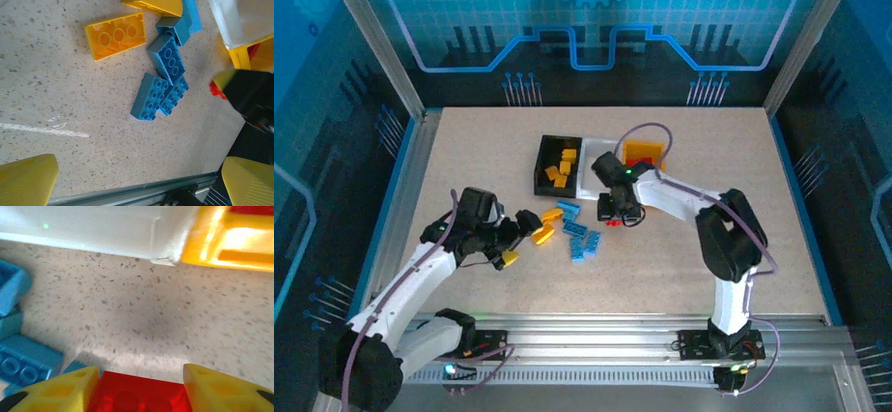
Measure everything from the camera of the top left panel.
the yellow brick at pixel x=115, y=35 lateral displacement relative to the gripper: left 2.4 cm
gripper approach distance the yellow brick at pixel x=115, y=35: 10.6 cm
